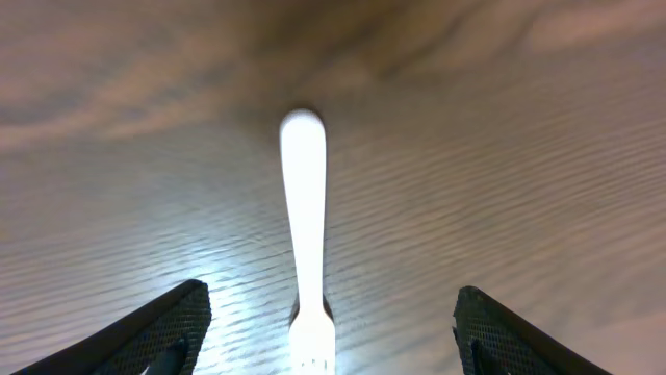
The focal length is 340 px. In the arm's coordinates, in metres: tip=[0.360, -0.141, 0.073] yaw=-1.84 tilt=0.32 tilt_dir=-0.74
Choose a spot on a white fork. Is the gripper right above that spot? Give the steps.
White fork: at (302, 131)
Where the gripper would land: (307, 228)
Error right in the image ≈ -0.001 m
Error up in the image ≈ 0.050 m
Image right, in the arm's axes = (cos(yaw), sin(yaw)) = (cos(-1.84), sin(-1.84)) = (-0.266, -0.964)
Image up, in the arm's axes = (-sin(yaw), cos(yaw)) = (0.964, -0.266)
Move = error right × image right + error up × image up = -0.001 × (-0.266, -0.964) + 0.050 × (0.964, -0.266) = (0.048, -0.012) m
Goal = tip + move = (0.360, -0.141) + (0.048, -0.012) = (0.408, -0.153) m
Distance to move = √(0.048² + (-0.012)²) = 0.049 m
Lined up (within 0.02 m)? 0.049 ≥ 0.02, so no
